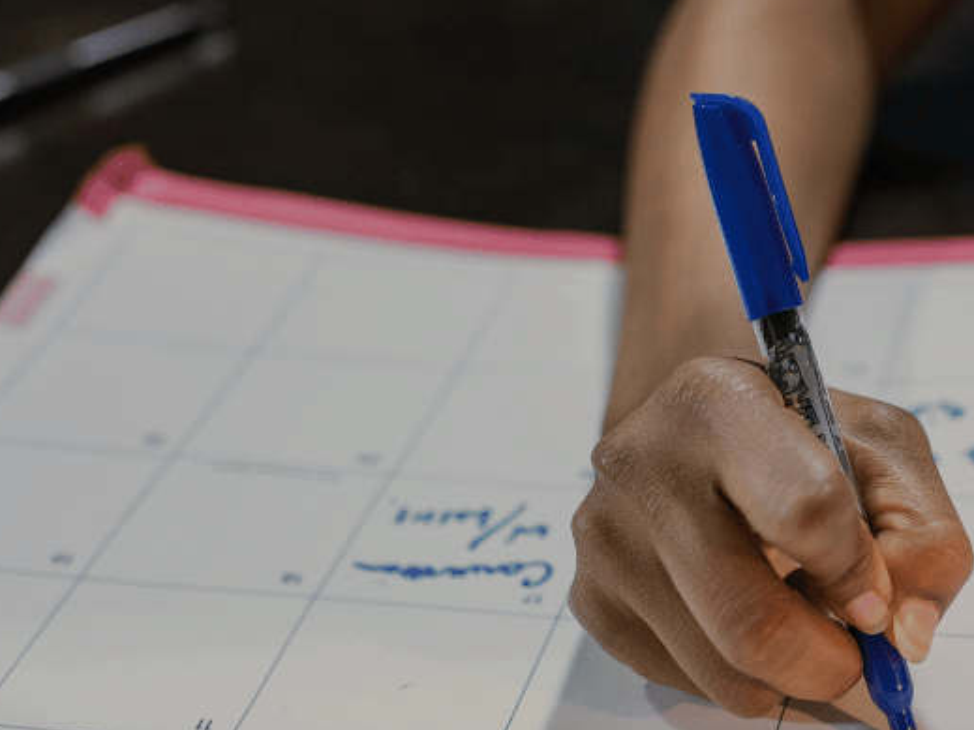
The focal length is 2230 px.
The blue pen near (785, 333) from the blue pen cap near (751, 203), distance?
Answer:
About 2.8 cm.
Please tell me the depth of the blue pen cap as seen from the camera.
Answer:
45.8 cm from the camera.
